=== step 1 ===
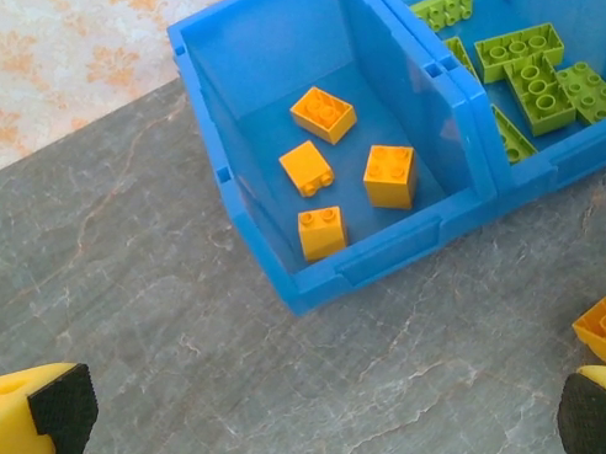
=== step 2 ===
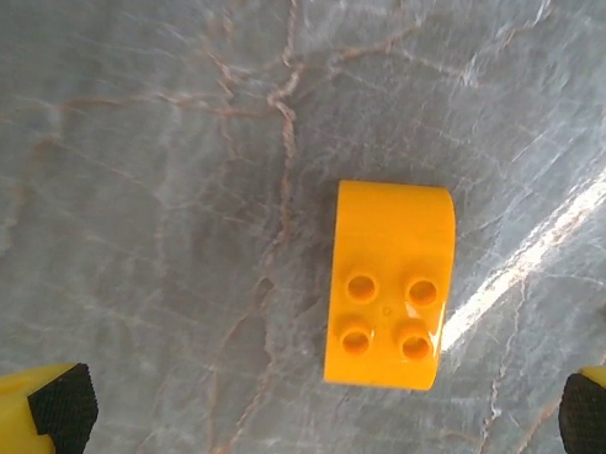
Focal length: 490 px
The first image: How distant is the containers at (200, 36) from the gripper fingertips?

About 36.1 cm.

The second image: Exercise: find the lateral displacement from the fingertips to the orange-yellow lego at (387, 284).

Right by 1.6 cm.

